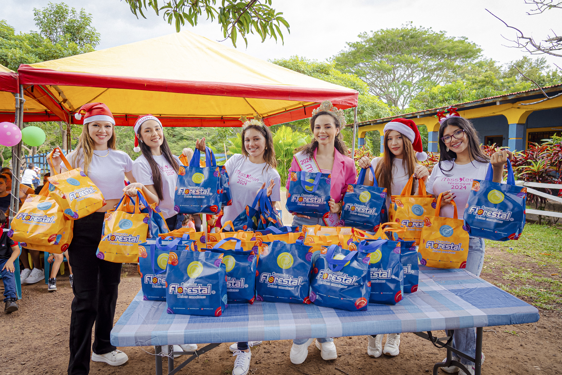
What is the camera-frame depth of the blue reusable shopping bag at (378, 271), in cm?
171.2
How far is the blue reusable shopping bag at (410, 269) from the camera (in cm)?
184.0
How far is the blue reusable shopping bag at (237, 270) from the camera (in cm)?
167.3
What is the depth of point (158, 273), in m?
1.692
